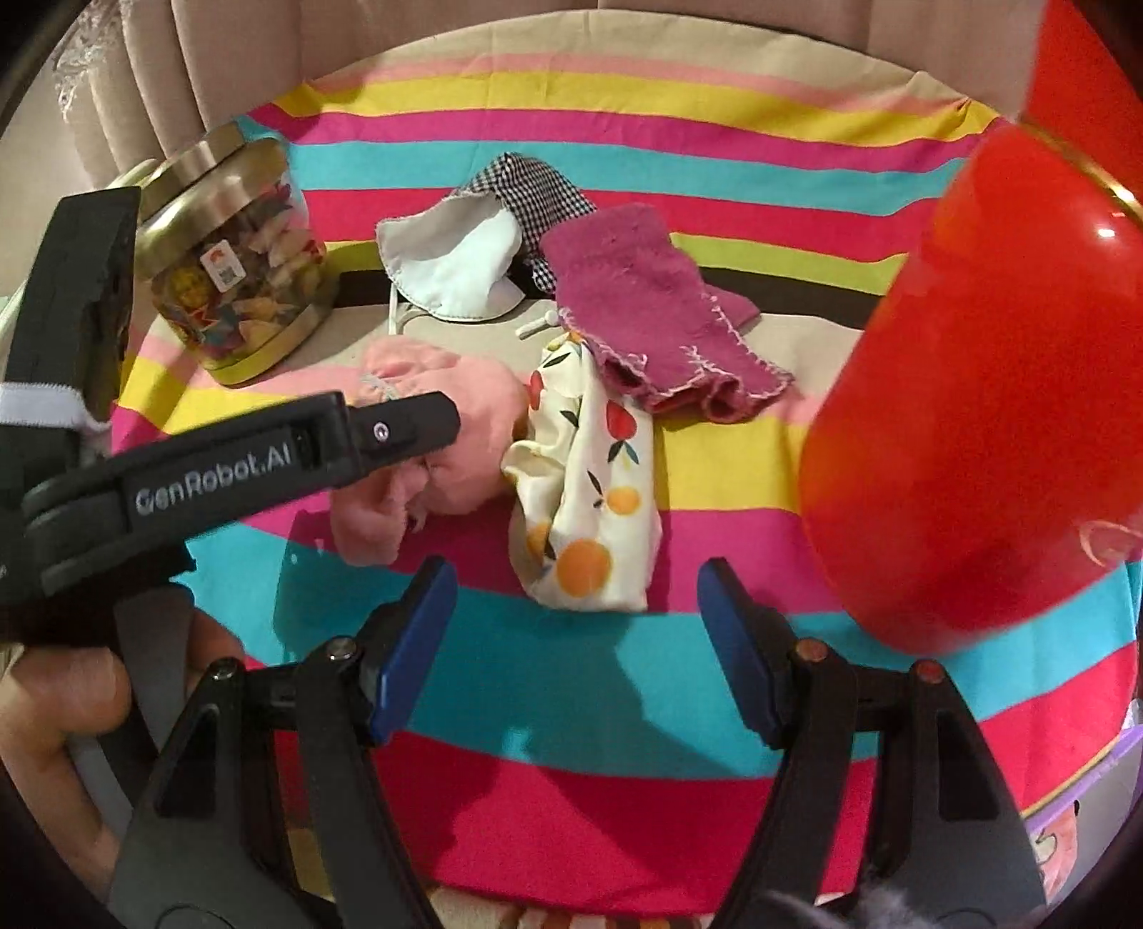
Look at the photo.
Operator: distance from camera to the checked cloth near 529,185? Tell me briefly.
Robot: Around 22.7 centimetres.
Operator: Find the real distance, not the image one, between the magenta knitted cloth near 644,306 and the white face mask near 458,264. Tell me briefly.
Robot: Around 11.5 centimetres, point to point.
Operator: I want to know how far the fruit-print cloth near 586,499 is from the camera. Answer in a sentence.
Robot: The camera is 15.1 centimetres from the fruit-print cloth near 586,499.
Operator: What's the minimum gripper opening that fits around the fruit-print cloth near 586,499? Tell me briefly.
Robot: About 5.6 centimetres.
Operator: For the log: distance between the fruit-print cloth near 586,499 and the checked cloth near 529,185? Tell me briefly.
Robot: Best guess: 19.2 centimetres.
